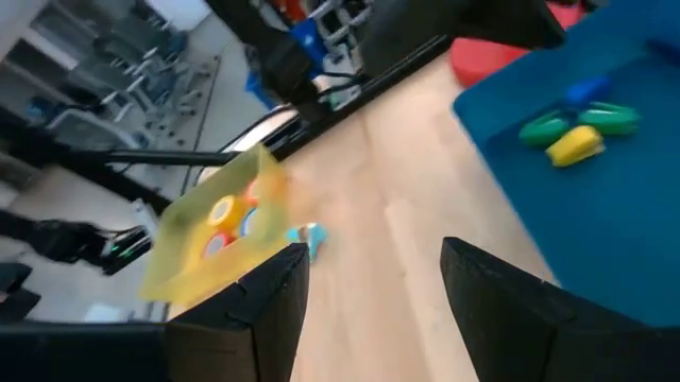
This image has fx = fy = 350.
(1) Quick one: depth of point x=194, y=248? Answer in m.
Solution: 0.618
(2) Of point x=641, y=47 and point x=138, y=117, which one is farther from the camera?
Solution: point x=138, y=117
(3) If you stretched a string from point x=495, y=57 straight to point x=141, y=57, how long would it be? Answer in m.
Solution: 5.221
